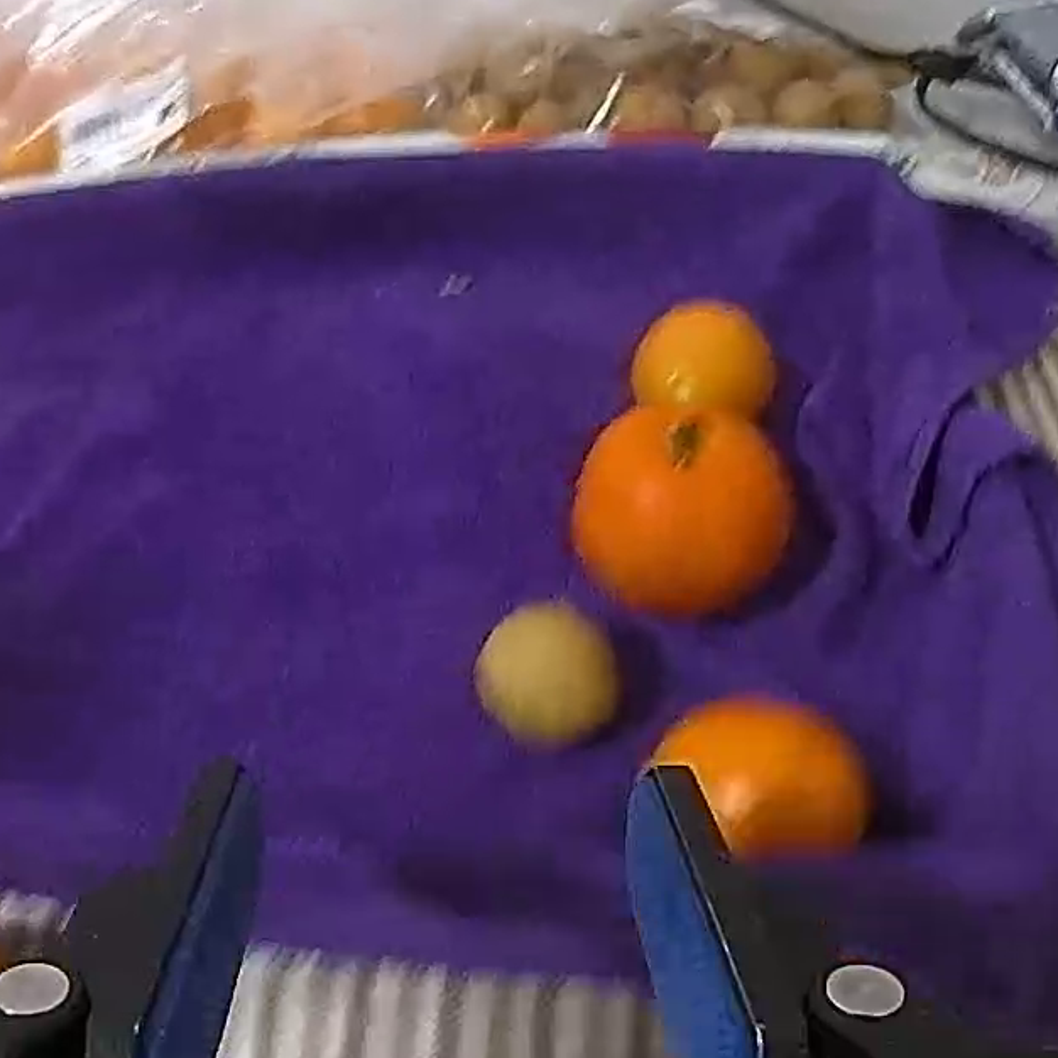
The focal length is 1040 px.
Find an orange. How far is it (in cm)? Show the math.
Position in the image: (678, 501)
Edge pixels: (574, 504), (793, 522)
Apparent span = √((793 − 574)² + (522 − 504)²) = 220 px
Actual span ≈ 4.1 cm
Distance from the camera = focal length × actual span / apparent span = 1040 × 4.1 / 220 = 19.4 cm
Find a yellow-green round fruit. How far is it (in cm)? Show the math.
Position in the image: (548, 670)
Edge pixels: (498, 625), (600, 728)
Apparent span = √((600 − 498)² + (728 − 625)²) = 145 px
Actual span ≈ 2.6 cm
Distance from the camera = focal length × actual span / apparent span = 1040 × 2.6 / 145 = 18.6 cm
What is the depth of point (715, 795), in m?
0.150
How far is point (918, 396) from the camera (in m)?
0.199
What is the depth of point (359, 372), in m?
0.269
